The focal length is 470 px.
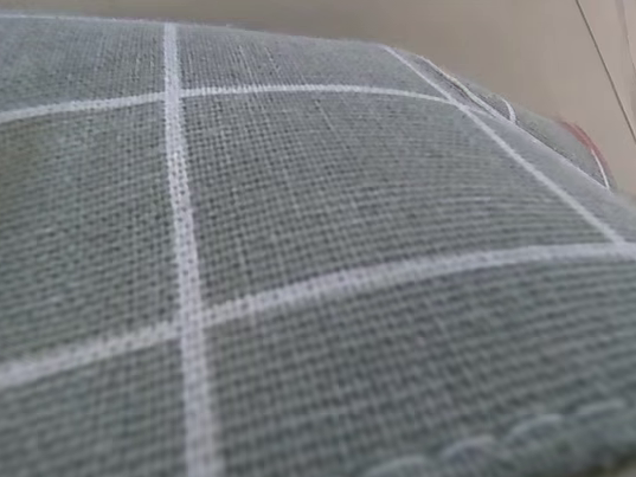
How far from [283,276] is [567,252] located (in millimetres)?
52

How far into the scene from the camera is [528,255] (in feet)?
0.272

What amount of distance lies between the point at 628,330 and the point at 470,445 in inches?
1.66

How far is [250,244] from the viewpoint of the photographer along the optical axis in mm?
80

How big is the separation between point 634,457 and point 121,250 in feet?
0.269

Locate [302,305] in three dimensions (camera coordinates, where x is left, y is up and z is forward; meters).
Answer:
(0.002, -0.011, 0.073)

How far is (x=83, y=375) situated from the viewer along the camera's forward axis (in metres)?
0.063

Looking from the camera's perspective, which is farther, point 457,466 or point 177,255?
point 177,255

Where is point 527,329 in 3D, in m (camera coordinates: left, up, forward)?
(-0.035, -0.015, 0.077)

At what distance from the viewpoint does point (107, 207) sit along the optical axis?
3.38 inches

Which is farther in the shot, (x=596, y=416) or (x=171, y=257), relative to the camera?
(x=171, y=257)

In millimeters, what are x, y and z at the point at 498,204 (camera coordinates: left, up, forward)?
(-34, 7, 88)

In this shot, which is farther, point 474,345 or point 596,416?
point 474,345

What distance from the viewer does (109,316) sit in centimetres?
6.9

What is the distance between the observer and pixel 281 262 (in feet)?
0.256

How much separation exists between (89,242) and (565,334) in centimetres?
8.4

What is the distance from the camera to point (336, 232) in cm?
8.1

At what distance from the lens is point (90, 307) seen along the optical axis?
69 millimetres

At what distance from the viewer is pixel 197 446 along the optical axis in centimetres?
5.8

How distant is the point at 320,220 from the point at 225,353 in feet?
0.095
